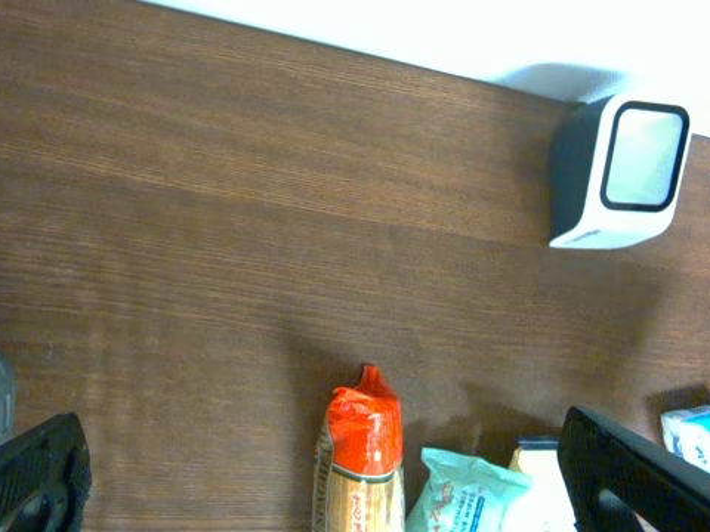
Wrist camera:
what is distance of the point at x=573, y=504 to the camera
9.1 cm
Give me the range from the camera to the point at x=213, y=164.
38.6 cm
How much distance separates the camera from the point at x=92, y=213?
35.6 cm
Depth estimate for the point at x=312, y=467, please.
37.9 cm
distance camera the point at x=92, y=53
36.9 cm
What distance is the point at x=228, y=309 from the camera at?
37.6 cm
